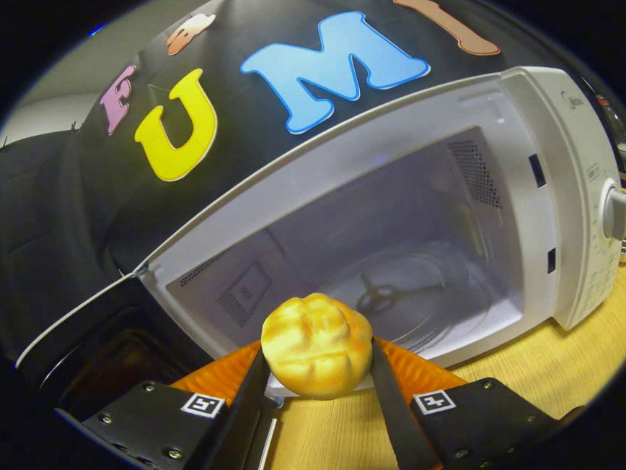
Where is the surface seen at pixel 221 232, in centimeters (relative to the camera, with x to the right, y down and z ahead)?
(-5.4, -0.2, 13.3)

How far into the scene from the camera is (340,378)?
0.09 meters

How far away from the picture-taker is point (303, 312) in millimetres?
122

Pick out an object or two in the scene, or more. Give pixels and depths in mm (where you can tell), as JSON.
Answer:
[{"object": "golden bun", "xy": [316, 344], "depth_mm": 106}, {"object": "open microwave", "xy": [400, 218]}, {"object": "glass turntable", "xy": [421, 297]}]

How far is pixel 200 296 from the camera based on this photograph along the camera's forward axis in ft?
0.65

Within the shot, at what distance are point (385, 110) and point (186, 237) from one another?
0.468 ft

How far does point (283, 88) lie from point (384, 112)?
16.70 inches

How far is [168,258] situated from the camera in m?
0.15

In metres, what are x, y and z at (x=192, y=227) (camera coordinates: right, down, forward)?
(-0.075, -0.007, 0.135)

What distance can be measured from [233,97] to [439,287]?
570 millimetres

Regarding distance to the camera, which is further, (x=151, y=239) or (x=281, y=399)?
(x=151, y=239)

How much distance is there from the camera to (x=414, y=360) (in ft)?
0.31

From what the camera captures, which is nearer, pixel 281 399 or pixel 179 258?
pixel 179 258

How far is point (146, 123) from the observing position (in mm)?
500

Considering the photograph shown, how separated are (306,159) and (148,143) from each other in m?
0.68

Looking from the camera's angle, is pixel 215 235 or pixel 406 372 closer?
pixel 406 372

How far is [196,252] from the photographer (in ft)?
0.47

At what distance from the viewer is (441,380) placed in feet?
0.24
